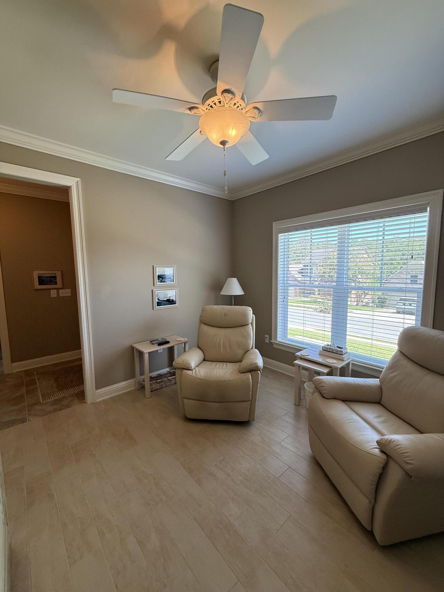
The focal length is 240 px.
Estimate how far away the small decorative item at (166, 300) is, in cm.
327.4
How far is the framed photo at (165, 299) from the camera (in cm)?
327.4
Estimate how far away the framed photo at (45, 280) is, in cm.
383.4
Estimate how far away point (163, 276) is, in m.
3.232
